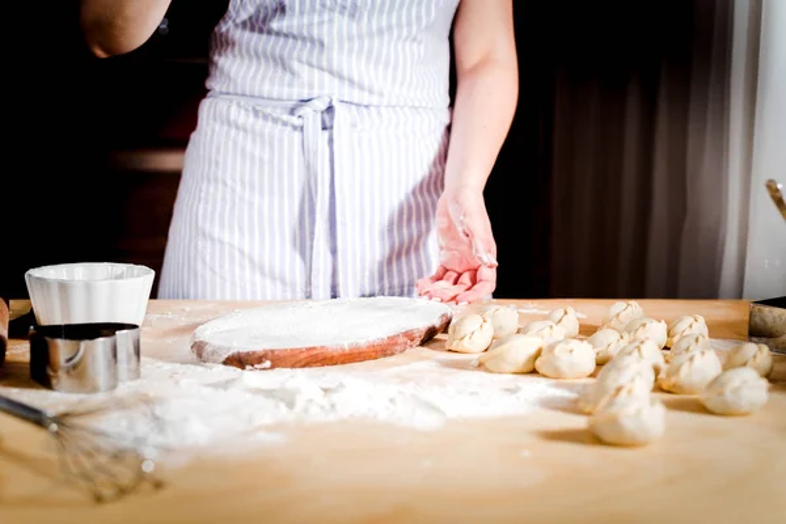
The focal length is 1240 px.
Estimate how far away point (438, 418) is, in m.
0.945
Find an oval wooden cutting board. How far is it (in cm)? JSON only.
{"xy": [320, 333], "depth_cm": 112.6}
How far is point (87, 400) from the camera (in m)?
0.981
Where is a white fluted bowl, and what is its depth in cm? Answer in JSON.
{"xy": [89, 292], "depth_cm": 110.0}
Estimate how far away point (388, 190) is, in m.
1.587
